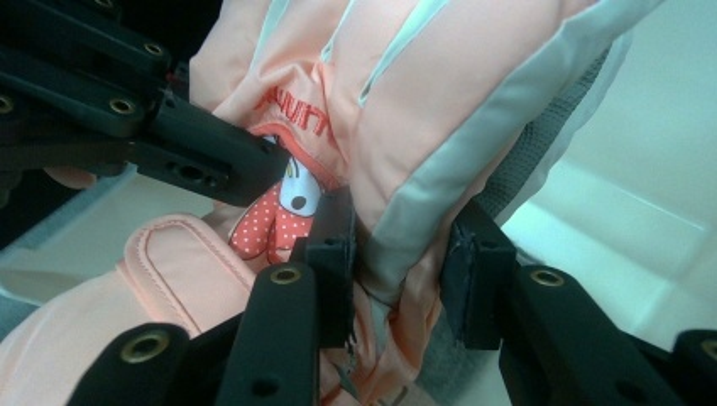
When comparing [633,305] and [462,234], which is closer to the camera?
[462,234]

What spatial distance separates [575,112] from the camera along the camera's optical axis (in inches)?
3.78

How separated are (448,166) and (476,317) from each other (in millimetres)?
32

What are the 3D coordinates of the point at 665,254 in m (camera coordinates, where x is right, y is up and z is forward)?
(0.189, -0.032, 0.224)

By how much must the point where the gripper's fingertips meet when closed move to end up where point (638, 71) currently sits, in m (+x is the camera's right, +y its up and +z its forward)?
(0.139, 0.075, 0.079)

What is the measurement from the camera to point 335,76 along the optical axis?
8.8 cm

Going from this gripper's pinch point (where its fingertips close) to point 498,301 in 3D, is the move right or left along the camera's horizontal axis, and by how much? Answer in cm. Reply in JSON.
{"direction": "right", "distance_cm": 2.0}

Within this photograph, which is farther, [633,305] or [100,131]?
[633,305]

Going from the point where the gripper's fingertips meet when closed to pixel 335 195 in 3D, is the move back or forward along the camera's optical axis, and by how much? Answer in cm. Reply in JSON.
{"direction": "back", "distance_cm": 1.9}

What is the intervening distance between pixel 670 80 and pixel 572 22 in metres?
0.176

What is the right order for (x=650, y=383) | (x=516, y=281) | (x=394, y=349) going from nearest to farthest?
(x=650, y=383)
(x=516, y=281)
(x=394, y=349)

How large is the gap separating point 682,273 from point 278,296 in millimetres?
262

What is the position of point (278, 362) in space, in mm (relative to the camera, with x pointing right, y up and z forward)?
(-10, -21, 48)

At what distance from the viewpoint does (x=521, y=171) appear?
100 mm

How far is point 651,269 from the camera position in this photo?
0.221 meters

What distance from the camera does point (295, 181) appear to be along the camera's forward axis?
0.310ft

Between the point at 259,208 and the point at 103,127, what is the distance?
0.040 meters

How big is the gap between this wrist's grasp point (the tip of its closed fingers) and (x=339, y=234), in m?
0.040

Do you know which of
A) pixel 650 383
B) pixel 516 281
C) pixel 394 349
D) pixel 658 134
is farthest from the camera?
pixel 658 134

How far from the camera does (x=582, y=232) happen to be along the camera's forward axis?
0.241m

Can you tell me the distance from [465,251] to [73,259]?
174mm

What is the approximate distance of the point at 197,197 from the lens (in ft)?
0.612

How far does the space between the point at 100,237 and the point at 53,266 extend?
2.1 cm

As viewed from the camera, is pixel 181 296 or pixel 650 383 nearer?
pixel 650 383

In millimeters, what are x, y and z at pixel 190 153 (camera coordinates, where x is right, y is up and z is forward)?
(-42, 12, 92)

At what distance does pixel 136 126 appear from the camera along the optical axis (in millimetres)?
89

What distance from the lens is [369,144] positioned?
8.0 centimetres
